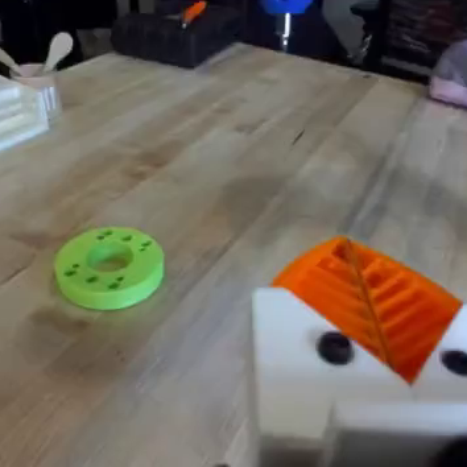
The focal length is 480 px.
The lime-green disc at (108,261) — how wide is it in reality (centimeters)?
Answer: 8.8 cm
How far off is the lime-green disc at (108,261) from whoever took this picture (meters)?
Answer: 0.423 m
